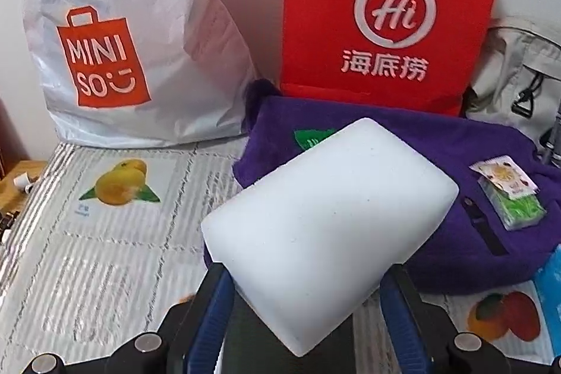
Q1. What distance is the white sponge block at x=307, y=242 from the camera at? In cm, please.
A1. 11.2 cm.

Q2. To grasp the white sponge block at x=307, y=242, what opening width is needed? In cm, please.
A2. 5.0 cm.

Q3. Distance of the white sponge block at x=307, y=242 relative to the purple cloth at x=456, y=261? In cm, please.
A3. 21.3 cm.

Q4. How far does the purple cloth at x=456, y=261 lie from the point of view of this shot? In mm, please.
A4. 279 mm.

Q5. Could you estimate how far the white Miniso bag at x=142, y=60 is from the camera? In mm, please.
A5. 278 mm.

